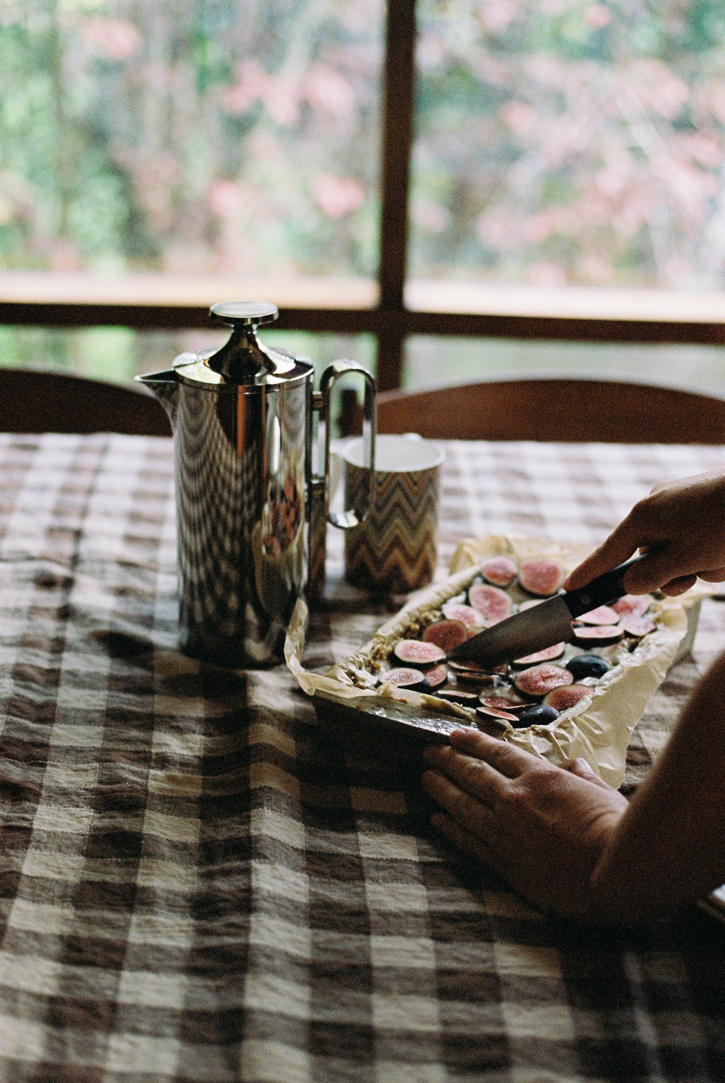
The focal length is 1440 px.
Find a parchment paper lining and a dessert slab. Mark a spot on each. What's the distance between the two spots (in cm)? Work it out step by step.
Parchment paper lining: at (574, 724), depth ≈ 91.7 cm
Dessert slab: at (438, 717), depth ≈ 92.0 cm
Gap in the image plane ≈ 8.7 cm
Depth gap = 92.0 - 91.7 = 0.3 cm
Distance = √(gap in the image plane² + depth gap²) = √(8.7² + 0.3²) = 8.7 cm
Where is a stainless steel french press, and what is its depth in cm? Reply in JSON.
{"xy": [250, 486], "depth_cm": 97.3}
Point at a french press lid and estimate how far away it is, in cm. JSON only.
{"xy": [242, 350], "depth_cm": 95.7}
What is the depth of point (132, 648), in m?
1.050
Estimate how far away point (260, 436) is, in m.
0.960
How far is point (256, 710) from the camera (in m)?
0.970
